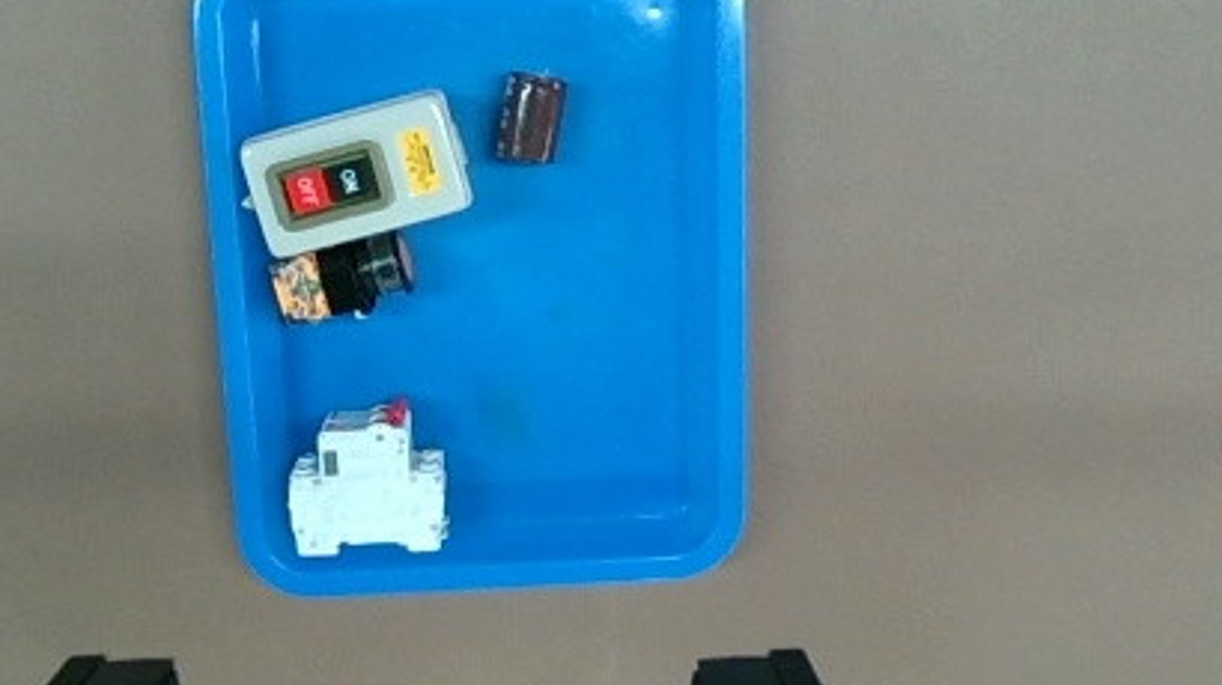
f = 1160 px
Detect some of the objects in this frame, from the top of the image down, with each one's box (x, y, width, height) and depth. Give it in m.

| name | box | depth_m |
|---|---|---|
| dark brown capacitor | [495, 71, 71, 93] | 0.566 |
| white circuit breaker | [289, 399, 158, 158] | 0.584 |

